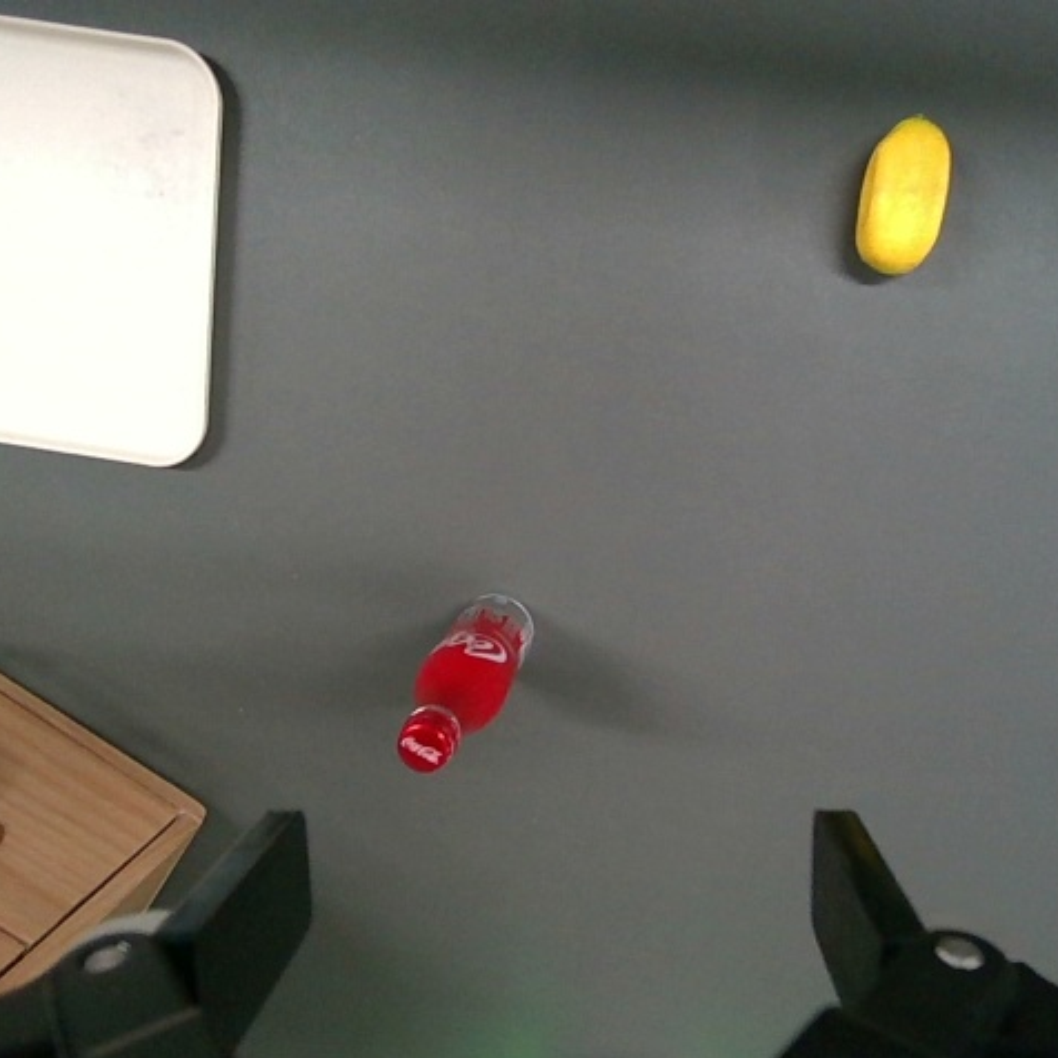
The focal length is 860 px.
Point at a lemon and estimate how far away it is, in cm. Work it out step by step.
Location: (903, 194)
Edges: (886, 276), (920, 116)
Apparent span = √((920 - 886)² + (276 - 116)²) = 164 px
Real span ≈ 9.3 cm
Depth = focal length × real span / apparent span = 860 × 9.3 / 164 = 48.8 cm
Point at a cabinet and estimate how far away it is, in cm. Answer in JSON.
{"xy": [38, 834], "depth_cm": 54.1}
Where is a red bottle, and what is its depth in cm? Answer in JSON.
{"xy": [465, 679], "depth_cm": 47.8}
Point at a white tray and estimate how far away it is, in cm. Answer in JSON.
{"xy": [38, 245], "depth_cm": 56.8}
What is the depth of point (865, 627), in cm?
59.8
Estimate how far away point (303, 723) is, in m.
0.633
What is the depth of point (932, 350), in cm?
55.8
